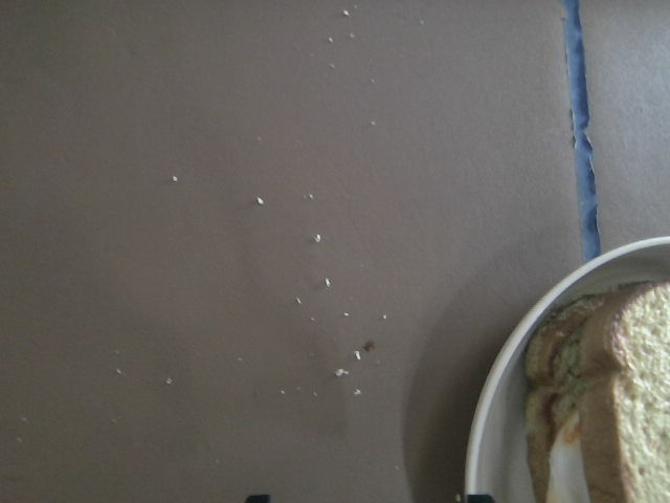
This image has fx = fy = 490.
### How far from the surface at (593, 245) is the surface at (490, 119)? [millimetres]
Roughly 77mm.

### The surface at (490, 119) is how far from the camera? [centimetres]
22.4cm, roughly.

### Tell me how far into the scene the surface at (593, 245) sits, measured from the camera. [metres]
Approximately 0.231m.

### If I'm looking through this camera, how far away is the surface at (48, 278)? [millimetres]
About 185mm from the camera.

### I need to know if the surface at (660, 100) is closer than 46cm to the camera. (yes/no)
Yes

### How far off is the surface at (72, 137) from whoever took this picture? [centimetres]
I'd say 18.9cm.

